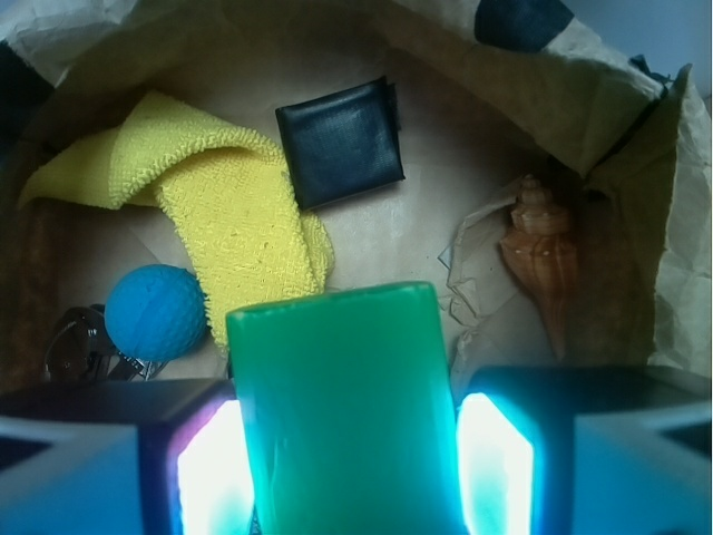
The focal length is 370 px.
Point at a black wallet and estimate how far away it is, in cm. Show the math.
Pixel: (341, 139)
Edges: (287, 161), (399, 127)
Apparent size = sqrt((399 - 287)**2 + (161 - 127)**2) = 117 px
Real size ~ 4.8 cm
Distance = focal length * real size / apparent size = 370 * 4.8 / 117 = 15.2 cm
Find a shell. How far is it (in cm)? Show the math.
Pixel: (540, 240)
Edges: (509, 271), (578, 262)
Apparent size = sqrt((578 - 509)**2 + (271 - 262)**2) = 70 px
Real size ~ 2.8 cm
Distance = focal length * real size / apparent size = 370 * 2.8 / 70 = 14.8 cm
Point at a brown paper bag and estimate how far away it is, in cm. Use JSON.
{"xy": [625, 123], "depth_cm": 7.8}
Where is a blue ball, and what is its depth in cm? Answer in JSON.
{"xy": [156, 313], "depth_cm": 13.5}
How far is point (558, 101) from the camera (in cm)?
9.4
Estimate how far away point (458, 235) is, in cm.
16.5
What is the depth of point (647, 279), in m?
0.075
